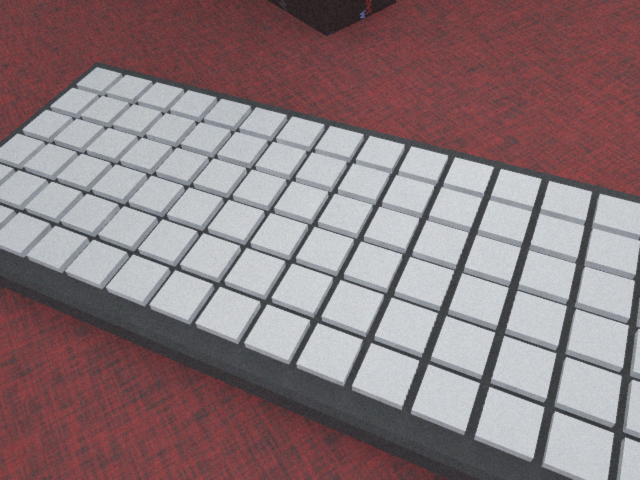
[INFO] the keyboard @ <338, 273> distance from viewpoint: 203mm
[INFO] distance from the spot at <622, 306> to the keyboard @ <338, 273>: 95mm
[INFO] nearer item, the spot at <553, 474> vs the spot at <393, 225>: the spot at <553, 474>
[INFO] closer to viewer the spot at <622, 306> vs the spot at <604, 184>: the spot at <622, 306>
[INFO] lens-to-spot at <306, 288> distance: 196mm
